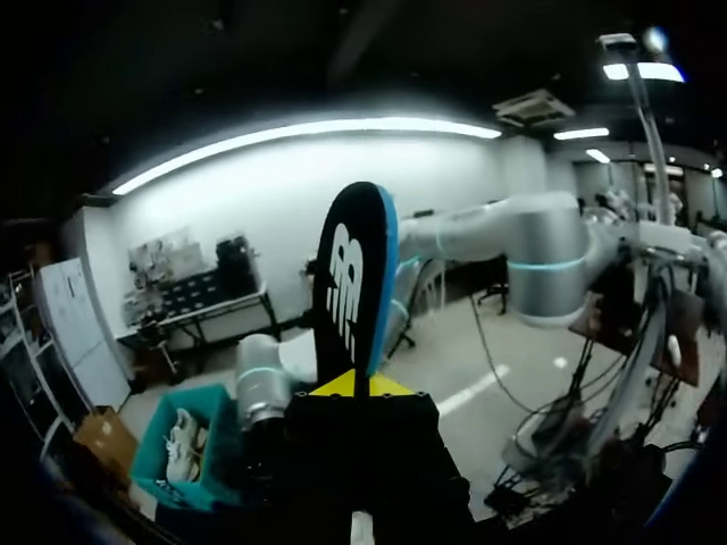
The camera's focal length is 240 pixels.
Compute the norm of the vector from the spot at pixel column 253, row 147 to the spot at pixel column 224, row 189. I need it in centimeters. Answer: 65.4
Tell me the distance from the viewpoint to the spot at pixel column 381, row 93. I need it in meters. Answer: 2.519
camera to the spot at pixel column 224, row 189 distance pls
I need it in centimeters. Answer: 245.5
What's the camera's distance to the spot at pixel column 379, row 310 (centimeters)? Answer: 10.8
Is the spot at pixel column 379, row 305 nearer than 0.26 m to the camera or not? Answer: Yes
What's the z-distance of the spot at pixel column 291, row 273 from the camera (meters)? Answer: 2.917
